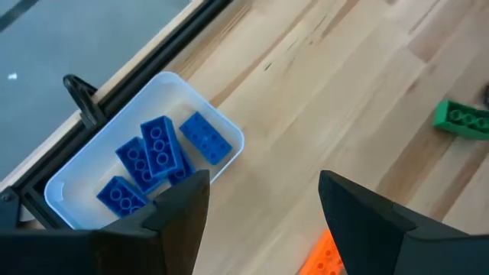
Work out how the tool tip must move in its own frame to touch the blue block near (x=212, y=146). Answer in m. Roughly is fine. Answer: left by 0.05m, down by 0.06m, forward by 0.19m
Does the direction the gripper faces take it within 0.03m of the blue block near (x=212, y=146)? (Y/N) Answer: N
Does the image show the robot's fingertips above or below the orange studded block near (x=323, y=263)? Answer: above
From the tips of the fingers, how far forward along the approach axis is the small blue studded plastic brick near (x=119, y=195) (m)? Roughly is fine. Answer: 0.16m
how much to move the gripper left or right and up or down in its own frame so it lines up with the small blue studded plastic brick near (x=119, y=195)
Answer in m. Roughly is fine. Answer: left by 0.16m, down by 0.11m
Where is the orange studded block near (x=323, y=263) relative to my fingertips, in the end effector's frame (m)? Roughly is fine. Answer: right by 0.08m, down by 0.19m, forward by 0.13m
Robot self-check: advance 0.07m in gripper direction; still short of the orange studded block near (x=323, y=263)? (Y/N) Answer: Y
